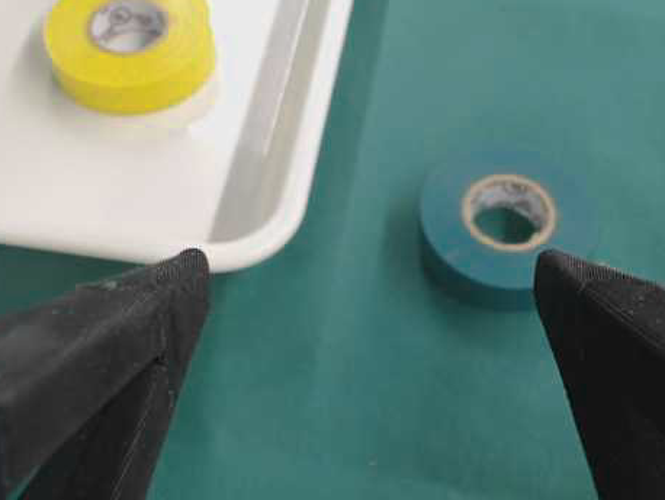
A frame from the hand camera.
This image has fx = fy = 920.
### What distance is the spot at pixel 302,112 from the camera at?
0.366 meters

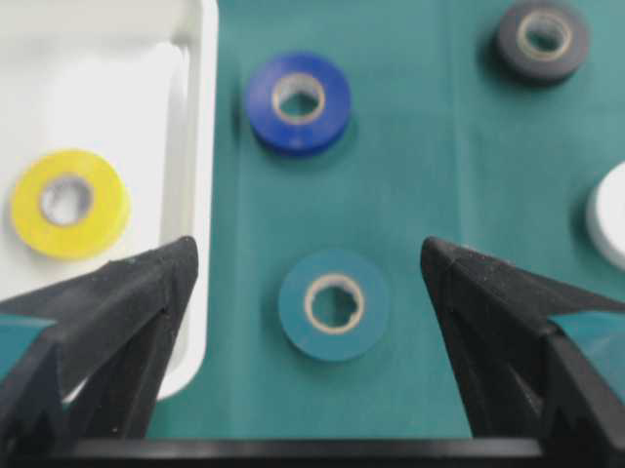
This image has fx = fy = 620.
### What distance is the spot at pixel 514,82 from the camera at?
0.461 meters

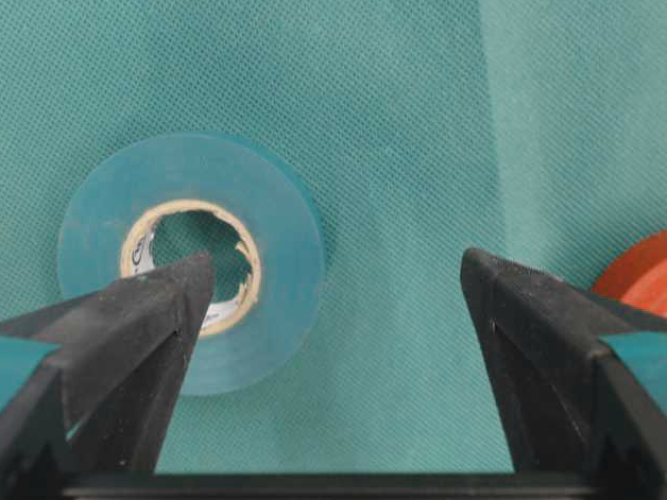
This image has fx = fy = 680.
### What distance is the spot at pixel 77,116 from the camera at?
0.196 meters

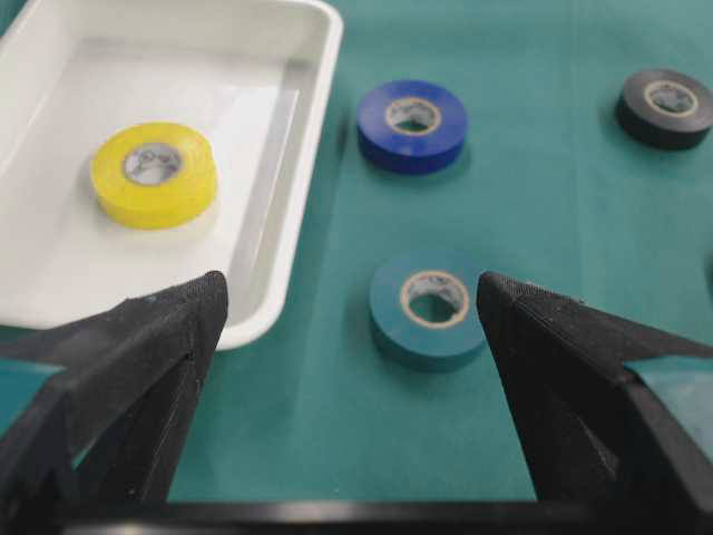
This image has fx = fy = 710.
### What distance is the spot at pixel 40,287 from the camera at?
0.402 meters

